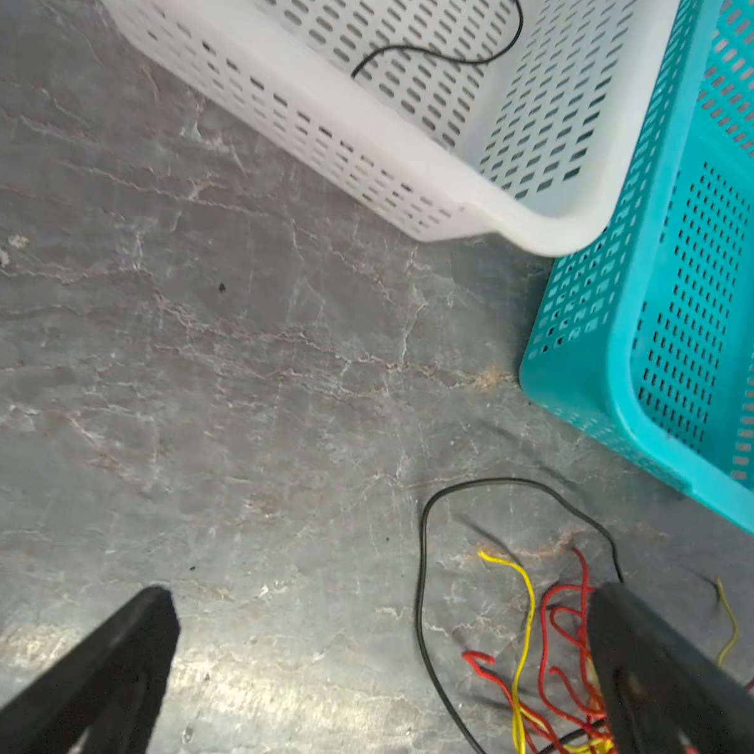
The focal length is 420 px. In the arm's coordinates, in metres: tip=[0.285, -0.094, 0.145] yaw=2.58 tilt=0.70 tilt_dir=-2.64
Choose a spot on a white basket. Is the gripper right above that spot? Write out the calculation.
White basket: at (535, 132)
Spot straight below the gripper: (269, 512)
Gap right in the image ≈ 0.127 m
Gap up in the image ≈ 0.187 m
Image right, in the arm's axes = (cos(yaw), sin(yaw)) = (cos(2.58), sin(2.58)) = (-0.846, 0.533)
Image up, in the arm's axes = (-sin(yaw), cos(yaw)) = (-0.533, -0.846)
Move = gap right × image right + gap up × image up = 0.127 × (-0.846, 0.533) + 0.187 × (-0.533, -0.846) = (-0.207, -0.091) m
Target = tip + move = (0.285, -0.094) + (-0.207, -0.091) = (0.078, -0.185) m
Length of the move = √((-0.207)² + (-0.091)²) = 0.226 m
Lined up (within 0.02 m)? 0.226 ≥ 0.02, so no
